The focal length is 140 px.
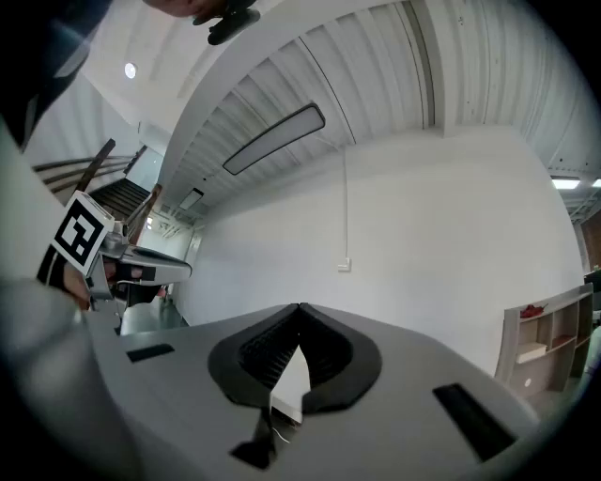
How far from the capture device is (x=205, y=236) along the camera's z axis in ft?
8.64

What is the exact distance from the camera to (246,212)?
1915 mm

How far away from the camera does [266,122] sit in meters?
1.17

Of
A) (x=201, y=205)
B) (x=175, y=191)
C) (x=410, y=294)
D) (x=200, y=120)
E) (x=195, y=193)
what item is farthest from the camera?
(x=201, y=205)

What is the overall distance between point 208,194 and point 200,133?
59.47 inches

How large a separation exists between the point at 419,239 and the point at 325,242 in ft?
2.06

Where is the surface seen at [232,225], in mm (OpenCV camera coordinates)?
(-1036, -153, 2027)

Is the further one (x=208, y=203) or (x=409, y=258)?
(x=208, y=203)

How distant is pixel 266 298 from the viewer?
45.71 inches

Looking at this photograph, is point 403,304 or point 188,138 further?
point 188,138

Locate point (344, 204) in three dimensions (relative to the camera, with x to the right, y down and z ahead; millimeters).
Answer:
(347, -251, 1075)

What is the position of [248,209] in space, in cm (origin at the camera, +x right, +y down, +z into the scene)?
(-73.8, -37.0, 191.8)

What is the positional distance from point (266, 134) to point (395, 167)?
1.06 metres

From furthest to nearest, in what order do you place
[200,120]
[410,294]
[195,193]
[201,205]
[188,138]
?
1. [201,205]
2. [195,193]
3. [188,138]
4. [200,120]
5. [410,294]

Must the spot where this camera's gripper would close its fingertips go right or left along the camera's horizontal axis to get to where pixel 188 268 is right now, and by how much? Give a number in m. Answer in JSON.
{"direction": "left", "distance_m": 0.154}

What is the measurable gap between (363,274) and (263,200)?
1.48 metres

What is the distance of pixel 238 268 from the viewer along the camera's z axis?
153.9cm

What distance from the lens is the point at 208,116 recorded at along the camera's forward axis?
103.5cm

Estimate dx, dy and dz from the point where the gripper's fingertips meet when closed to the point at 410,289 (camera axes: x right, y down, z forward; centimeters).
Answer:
(61.0, 24.1, 52.1)

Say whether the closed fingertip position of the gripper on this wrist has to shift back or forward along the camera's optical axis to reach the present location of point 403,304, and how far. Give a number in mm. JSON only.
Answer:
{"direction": "forward", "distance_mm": 514}

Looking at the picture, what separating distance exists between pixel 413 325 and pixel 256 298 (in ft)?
3.98

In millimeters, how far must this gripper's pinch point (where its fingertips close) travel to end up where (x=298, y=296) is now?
980

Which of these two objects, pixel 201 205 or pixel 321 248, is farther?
pixel 201 205

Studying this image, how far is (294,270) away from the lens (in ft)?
3.65

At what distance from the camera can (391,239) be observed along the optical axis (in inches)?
31.00

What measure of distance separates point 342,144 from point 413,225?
1103mm

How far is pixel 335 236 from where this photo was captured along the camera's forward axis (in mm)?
1015
